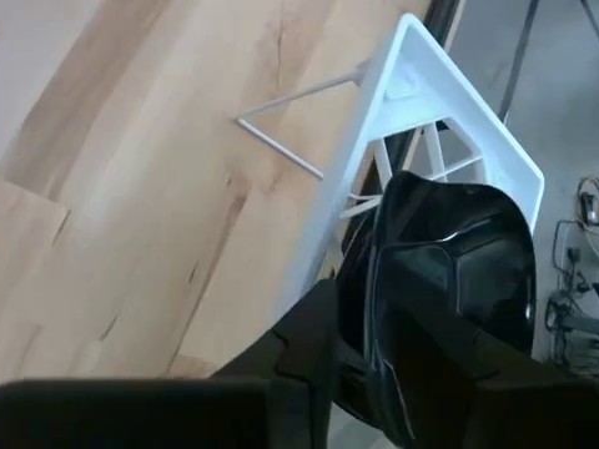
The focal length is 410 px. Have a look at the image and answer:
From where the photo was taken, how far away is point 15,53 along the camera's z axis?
0.216 metres

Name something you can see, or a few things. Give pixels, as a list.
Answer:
- black plate (461, 270)

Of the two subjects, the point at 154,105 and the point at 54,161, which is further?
the point at 154,105

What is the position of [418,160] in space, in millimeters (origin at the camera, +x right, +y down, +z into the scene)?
(110, -59, 370)

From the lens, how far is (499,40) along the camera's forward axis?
1.948 m

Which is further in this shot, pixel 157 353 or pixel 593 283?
pixel 593 283

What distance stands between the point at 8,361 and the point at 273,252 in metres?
0.166

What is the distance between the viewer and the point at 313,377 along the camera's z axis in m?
0.061

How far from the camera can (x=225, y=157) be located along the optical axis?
0.282 m

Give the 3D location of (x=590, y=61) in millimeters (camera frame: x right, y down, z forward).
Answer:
(1917, -1073, 2550)

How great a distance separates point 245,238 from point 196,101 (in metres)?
0.097

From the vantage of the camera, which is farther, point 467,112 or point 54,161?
point 54,161

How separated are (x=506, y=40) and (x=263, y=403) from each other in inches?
94.34

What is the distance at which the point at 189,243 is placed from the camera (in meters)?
0.269

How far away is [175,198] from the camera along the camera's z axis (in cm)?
26.3

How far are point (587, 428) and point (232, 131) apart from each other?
0.894ft

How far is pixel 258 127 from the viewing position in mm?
296

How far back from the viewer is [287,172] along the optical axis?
0.311 metres
